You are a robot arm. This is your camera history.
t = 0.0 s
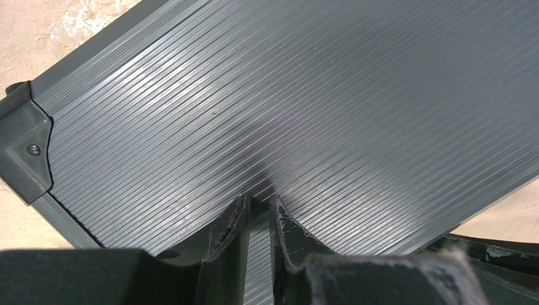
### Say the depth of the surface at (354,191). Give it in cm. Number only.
15.4

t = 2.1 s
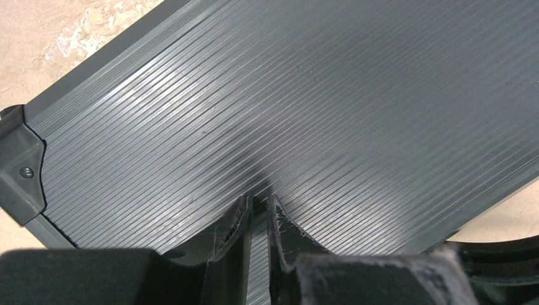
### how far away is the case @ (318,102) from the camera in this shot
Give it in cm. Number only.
14.3

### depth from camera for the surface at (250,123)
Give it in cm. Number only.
14.3

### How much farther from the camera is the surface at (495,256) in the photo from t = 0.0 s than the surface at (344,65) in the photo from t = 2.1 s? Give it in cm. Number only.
3.6

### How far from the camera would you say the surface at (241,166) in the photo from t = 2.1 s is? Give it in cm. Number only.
14.7

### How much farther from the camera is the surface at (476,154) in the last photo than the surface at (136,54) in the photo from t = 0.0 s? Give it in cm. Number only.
2.6

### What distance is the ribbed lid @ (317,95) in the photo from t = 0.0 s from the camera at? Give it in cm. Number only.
14.1

